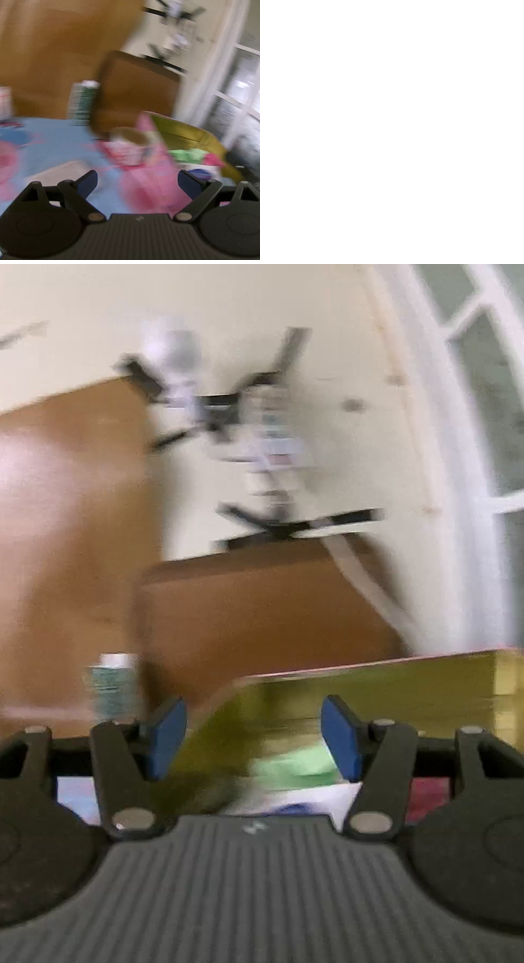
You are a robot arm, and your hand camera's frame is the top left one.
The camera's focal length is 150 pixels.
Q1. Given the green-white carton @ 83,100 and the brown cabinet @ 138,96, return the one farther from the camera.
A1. The brown cabinet

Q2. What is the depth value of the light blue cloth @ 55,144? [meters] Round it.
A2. 0.30 meters

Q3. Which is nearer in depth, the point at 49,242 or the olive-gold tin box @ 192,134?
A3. The point at 49,242

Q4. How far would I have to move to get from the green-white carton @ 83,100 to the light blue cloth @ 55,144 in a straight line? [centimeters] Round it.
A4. 15 centimeters

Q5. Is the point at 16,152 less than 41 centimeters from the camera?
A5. Yep

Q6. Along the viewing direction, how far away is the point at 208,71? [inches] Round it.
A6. 23 inches

